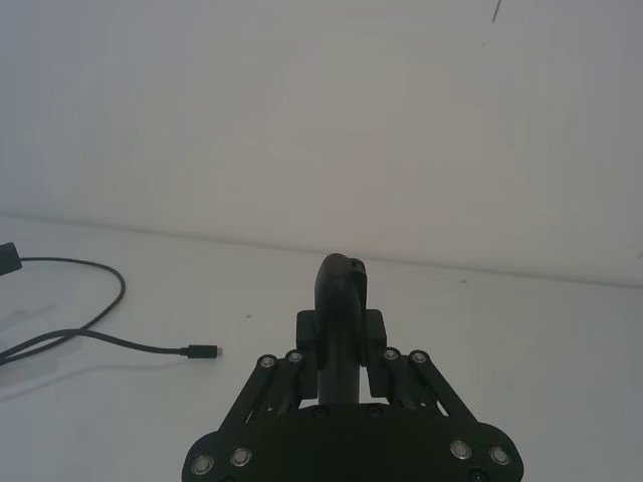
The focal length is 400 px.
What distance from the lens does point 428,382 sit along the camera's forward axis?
0.14 meters

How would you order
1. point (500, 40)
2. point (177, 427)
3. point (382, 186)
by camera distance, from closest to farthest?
1. point (177, 427)
2. point (500, 40)
3. point (382, 186)

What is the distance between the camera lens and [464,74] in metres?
0.49

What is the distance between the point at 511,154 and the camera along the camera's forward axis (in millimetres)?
534

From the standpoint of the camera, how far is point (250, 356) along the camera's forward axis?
43.2 centimetres

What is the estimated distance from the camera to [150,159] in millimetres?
611

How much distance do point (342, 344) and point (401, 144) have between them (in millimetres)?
439

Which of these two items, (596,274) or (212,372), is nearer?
(212,372)

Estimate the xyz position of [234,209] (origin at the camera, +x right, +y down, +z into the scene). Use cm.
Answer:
(-14.2, -5.1, 63.3)

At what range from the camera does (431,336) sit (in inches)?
18.77

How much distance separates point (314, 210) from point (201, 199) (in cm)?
18.5

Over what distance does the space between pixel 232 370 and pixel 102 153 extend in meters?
0.42

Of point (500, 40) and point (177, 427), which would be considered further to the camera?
point (500, 40)

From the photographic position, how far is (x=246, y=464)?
9.8 cm

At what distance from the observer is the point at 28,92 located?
0.58 m

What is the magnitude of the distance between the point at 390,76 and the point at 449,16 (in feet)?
0.31

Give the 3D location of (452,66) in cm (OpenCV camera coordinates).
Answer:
(16.2, -21.9, 49.2)

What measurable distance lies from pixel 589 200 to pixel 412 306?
29.4 centimetres

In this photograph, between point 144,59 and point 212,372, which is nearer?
point 212,372

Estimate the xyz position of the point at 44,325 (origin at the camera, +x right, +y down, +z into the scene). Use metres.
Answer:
(-0.323, 0.098, 0.453)

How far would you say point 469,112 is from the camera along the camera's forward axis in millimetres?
516

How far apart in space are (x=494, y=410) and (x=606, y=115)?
393 millimetres

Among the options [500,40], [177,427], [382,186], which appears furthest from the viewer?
[382,186]
